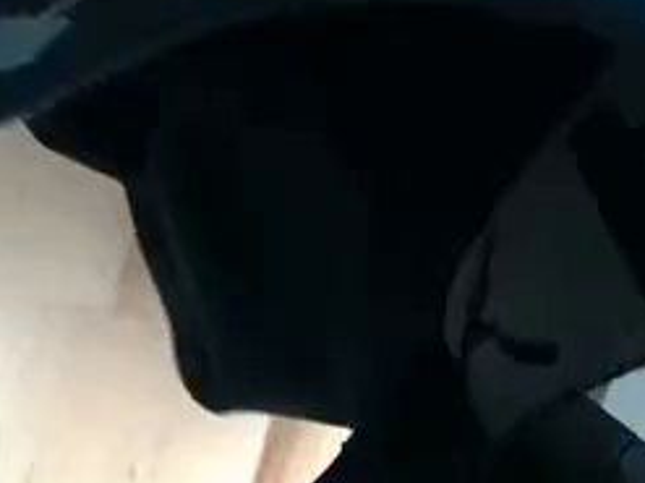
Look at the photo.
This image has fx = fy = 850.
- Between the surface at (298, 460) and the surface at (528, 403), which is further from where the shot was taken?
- the surface at (298, 460)
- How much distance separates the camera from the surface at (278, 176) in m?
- 0.123 meters
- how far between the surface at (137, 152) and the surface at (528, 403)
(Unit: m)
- 0.068 meters
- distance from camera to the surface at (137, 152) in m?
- 0.122 meters
